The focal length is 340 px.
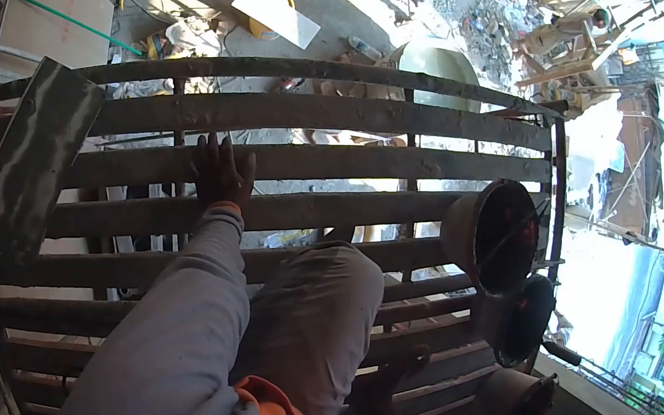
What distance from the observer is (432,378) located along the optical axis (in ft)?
2.751

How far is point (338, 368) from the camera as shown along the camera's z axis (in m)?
0.418

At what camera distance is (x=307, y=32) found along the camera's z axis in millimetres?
2010

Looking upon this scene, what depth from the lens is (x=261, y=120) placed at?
1.964 ft

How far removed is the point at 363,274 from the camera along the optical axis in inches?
18.25

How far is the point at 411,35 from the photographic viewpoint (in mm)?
2672

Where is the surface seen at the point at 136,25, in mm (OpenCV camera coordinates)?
(-1371, -1382, 1921)

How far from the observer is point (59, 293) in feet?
4.755

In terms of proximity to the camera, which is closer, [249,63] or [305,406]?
[305,406]

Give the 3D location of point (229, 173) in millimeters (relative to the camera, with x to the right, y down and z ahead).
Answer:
(-176, -60, 566)

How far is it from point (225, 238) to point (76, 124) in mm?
364

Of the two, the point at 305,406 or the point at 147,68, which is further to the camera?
the point at 147,68

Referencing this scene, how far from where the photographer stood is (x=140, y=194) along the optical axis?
1.813 m

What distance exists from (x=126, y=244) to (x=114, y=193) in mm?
331

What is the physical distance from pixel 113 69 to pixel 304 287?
1.742ft

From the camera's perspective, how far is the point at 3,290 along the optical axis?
0.858 m

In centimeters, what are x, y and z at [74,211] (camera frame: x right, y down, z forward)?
(-46.6, 0.4, 48.7)

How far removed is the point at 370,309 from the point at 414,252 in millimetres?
340

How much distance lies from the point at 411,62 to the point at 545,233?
5.172ft

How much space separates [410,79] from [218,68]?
41.3cm
